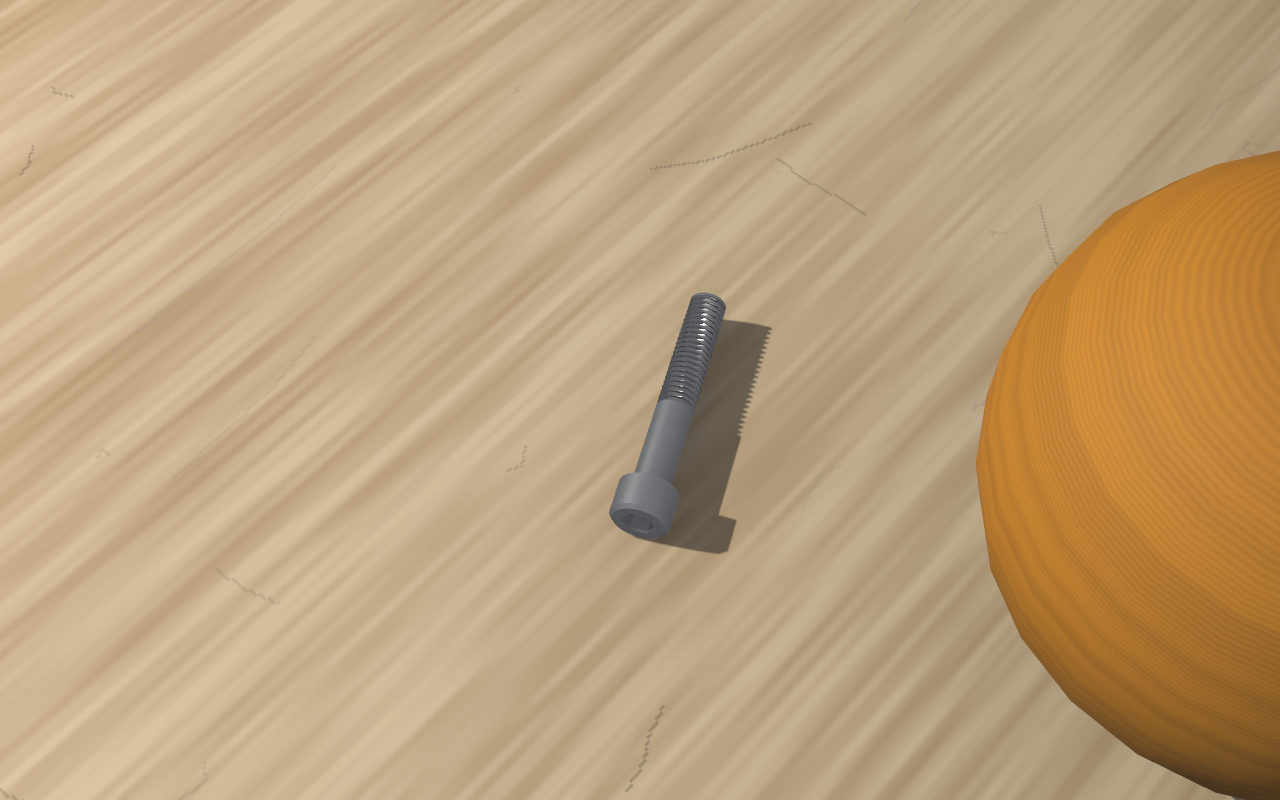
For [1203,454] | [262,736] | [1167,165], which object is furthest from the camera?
[1167,165]

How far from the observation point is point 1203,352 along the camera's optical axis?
0.195 meters

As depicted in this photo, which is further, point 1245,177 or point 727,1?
point 727,1

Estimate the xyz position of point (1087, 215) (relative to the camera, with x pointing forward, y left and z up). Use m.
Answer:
(0.297, -0.076, 0.031)

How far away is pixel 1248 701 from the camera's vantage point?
19.6 cm

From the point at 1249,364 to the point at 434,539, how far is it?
0.121m

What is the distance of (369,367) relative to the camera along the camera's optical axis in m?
0.276

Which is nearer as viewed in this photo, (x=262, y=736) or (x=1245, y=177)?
(x=1245, y=177)

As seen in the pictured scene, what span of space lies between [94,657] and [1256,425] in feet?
0.521

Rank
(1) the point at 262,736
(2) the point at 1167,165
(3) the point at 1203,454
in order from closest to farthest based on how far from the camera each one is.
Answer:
1. (3) the point at 1203,454
2. (1) the point at 262,736
3. (2) the point at 1167,165

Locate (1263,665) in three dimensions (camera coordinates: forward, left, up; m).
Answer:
(0.193, -0.068, -0.029)

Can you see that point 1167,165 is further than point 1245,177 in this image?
Yes

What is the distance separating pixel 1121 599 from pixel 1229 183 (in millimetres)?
53

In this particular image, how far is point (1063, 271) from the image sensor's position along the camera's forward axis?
222mm

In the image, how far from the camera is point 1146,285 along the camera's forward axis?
204mm

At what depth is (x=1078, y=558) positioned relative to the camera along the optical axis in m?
0.204

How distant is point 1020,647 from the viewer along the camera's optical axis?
0.253m

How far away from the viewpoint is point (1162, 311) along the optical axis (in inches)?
7.89

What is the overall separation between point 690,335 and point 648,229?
0.028 metres

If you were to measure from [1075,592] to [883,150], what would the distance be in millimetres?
118

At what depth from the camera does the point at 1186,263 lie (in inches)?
7.98

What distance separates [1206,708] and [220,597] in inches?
5.37

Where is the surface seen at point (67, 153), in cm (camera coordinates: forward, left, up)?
(29.8, 9.7, 4.2)
